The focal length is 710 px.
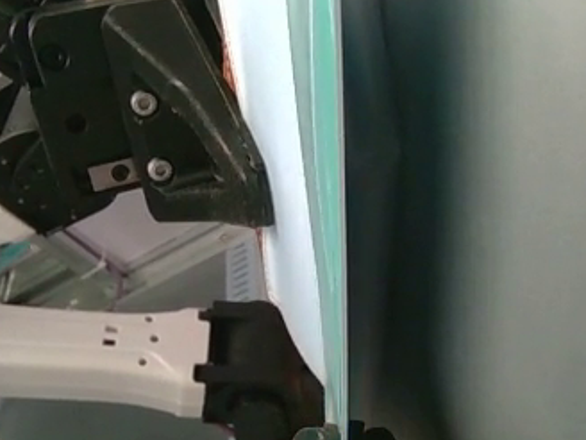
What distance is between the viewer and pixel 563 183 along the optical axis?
69mm

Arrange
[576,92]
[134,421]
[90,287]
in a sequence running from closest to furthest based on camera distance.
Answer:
[576,92] → [134,421] → [90,287]

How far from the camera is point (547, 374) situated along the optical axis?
0.077 meters

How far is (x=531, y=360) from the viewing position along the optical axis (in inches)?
3.14

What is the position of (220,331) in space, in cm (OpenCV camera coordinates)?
(-5.0, 7.8, 49.8)

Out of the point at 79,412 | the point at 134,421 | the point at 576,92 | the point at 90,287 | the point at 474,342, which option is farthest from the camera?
the point at 90,287

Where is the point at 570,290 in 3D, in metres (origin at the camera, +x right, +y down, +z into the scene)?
(0.029, 0.007, 0.071)

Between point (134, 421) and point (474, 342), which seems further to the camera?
point (134, 421)

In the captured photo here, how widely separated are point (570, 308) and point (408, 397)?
43 millimetres

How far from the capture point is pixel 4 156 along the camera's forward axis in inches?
12.60

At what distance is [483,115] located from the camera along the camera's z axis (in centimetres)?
8.0

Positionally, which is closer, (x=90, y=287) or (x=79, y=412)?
(x=79, y=412)

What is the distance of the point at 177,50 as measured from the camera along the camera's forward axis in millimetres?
183

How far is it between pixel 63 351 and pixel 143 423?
0.870 ft

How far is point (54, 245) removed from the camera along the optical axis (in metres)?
0.839

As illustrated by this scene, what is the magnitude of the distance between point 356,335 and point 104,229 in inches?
30.25

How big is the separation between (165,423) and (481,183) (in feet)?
2.157

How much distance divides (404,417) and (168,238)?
76.0cm

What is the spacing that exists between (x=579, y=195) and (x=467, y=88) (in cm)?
2.2

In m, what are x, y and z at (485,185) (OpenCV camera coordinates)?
(0.023, -0.004, 0.082)

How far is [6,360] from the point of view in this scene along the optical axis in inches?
18.15

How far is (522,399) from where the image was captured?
0.272 feet

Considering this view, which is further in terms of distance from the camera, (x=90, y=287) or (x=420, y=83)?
(x=90, y=287)
